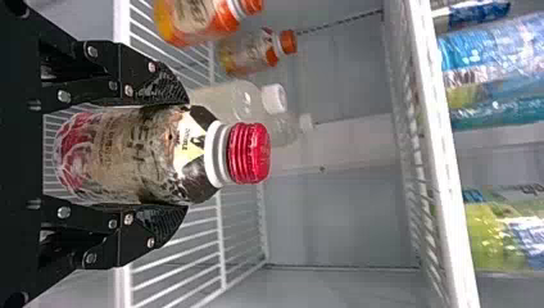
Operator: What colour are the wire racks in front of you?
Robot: White.
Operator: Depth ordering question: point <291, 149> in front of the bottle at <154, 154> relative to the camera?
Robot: no
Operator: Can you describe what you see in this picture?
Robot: My black gripper is holding a plastic bottle in front of white wire racks, with more bottles and some colourful packages in the background.
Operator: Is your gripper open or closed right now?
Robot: It is closed around a bottle.
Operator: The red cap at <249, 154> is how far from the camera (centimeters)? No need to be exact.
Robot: 17 cm
